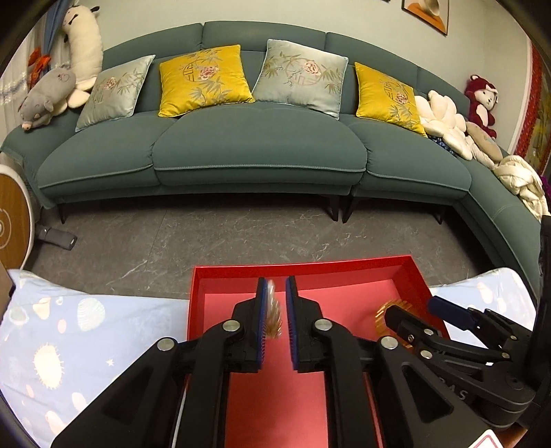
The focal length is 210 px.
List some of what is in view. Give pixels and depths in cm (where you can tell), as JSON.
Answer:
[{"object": "bangle", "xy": [380, 323]}, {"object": "green sofa", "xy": [258, 148], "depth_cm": 58.8}, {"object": "red box", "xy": [303, 268], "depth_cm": 20.1}]

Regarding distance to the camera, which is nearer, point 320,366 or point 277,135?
point 320,366

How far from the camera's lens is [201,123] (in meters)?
0.629

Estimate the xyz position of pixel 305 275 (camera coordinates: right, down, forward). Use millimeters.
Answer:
(28, 44, 209)

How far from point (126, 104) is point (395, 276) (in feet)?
3.742

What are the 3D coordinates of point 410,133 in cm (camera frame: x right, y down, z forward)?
(64.3, -47.4, 80.3)

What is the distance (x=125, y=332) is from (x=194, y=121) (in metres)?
0.699

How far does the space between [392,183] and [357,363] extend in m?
0.772

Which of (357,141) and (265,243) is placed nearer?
(357,141)

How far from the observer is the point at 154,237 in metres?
0.754

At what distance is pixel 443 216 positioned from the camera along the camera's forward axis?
99.6 cm

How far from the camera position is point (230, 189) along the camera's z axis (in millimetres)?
671

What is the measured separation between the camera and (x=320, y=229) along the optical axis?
873 mm

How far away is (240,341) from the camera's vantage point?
7.2 centimetres

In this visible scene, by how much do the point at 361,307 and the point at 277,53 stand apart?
1.094 meters

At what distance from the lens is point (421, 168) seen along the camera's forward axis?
66.9 centimetres

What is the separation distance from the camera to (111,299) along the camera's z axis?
184 mm

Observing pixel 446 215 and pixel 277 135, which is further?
pixel 446 215
